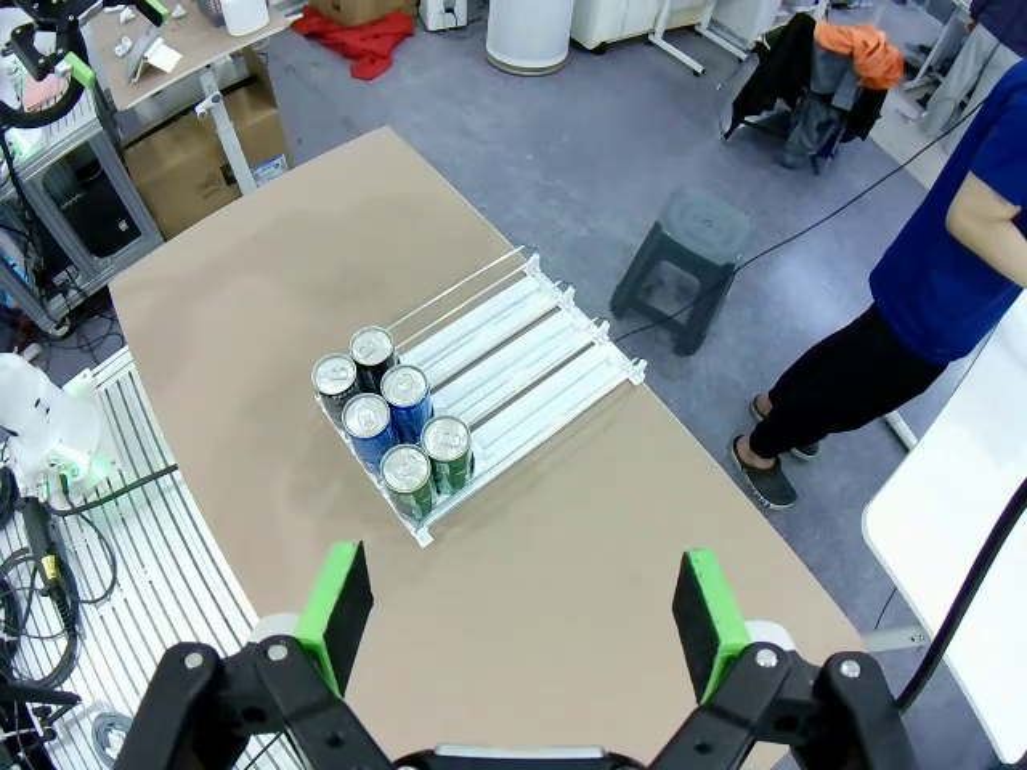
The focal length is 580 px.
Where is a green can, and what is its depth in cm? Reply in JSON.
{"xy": [446, 437], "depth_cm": 59.5}
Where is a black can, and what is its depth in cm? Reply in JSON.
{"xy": [373, 348], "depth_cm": 65.0}
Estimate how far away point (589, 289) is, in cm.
194.3
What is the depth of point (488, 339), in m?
0.803
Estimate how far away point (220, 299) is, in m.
0.815
